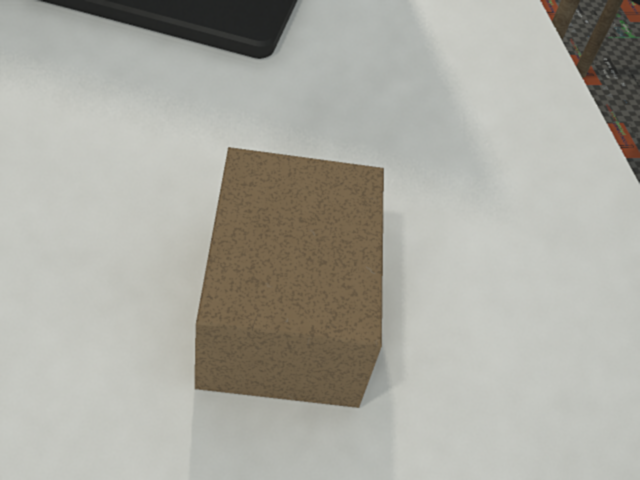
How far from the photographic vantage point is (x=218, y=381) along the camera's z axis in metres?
0.309

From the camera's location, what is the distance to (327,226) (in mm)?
311

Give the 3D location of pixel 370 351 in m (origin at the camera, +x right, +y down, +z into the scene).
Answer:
(0.018, 0.039, 0.285)

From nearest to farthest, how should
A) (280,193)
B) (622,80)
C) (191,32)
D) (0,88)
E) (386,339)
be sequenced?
(280,193)
(386,339)
(0,88)
(191,32)
(622,80)

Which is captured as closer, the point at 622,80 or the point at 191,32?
the point at 191,32

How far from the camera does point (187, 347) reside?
326 millimetres

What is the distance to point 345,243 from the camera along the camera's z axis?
0.307 metres

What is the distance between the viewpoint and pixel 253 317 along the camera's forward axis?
0.923ft

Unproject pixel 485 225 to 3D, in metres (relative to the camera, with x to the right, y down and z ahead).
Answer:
(0.080, -0.007, 0.389)

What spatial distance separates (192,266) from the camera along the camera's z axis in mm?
351

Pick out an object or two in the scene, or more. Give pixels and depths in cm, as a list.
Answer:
- box (293, 280): 29.3 cm

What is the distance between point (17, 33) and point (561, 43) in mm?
312

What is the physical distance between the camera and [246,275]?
29.2 cm

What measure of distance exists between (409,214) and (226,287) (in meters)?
0.128

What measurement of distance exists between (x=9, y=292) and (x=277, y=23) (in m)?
0.208

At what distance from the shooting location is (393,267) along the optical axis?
365mm

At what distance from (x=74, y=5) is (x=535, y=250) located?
278 millimetres

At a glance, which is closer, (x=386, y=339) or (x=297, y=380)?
(x=297, y=380)
